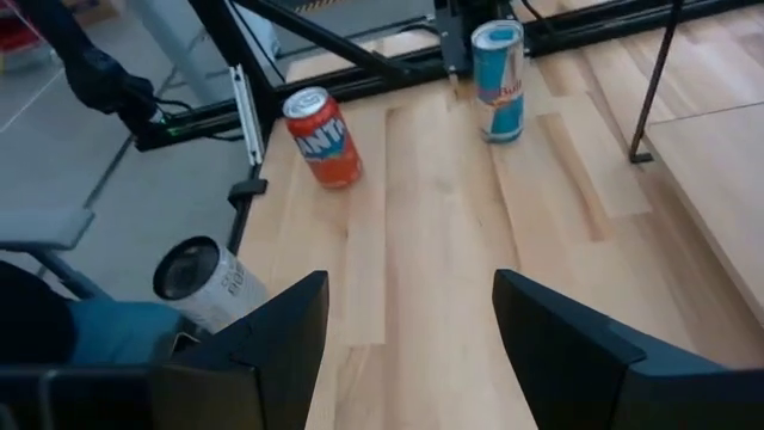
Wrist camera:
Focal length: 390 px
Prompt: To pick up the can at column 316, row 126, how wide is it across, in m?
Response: Probably around 0.062m.

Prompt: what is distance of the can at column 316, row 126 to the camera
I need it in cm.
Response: Approximately 43.4cm.

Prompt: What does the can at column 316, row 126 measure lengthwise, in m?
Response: Roughly 0.128m.

